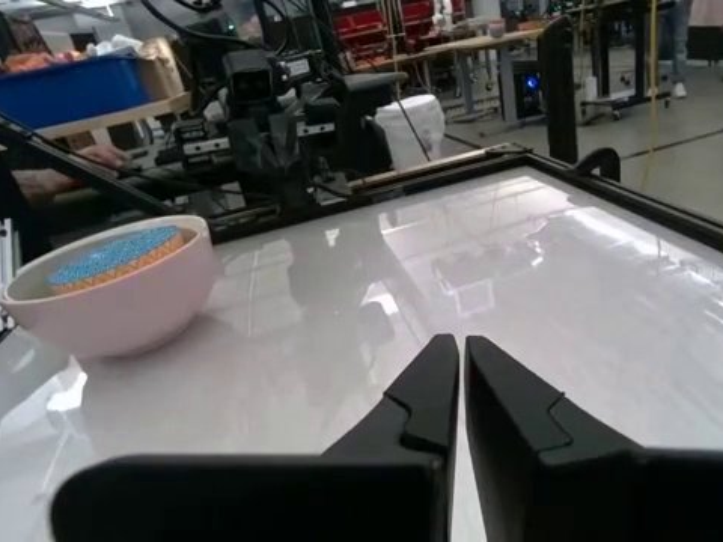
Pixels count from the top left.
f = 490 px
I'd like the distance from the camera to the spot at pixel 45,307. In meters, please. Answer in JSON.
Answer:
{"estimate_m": 0.410}
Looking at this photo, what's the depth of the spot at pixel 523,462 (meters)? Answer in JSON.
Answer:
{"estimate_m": 0.061}
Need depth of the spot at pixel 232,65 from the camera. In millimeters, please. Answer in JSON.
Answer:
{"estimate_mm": 540}
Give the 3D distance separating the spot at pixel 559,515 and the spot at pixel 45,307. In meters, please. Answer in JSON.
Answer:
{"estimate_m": 0.451}
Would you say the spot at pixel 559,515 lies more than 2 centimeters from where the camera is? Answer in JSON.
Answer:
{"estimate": true}
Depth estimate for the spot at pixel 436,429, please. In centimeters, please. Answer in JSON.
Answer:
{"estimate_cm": 6.3}
